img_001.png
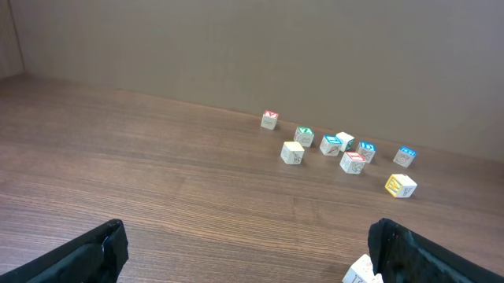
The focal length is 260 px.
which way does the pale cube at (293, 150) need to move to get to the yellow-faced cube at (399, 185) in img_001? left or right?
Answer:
right
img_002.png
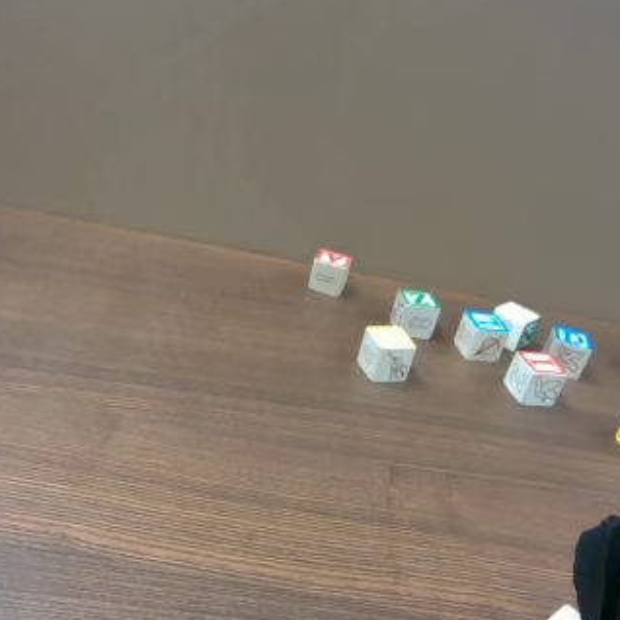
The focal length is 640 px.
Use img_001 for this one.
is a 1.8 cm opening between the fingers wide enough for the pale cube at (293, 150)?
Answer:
no
